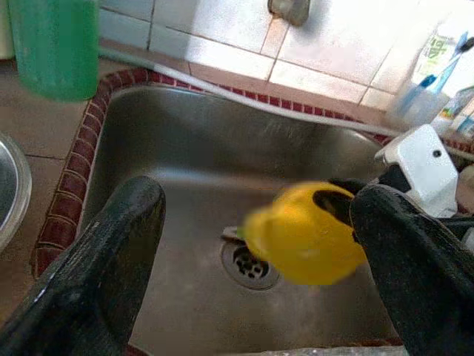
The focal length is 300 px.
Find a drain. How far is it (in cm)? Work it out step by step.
Location: (250, 272)
Endpoints: (222, 248), (270, 287)
Size in pixels = √((270 - 222)² + (287 - 248)²) = 62 px
Real size ≈ 7.9 cm
Distance = focal length × real size / size in pixels = 300 × 7.9 / 62 = 38.2 cm
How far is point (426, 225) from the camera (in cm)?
7.3
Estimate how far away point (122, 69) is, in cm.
35.0
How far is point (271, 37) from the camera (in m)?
0.45
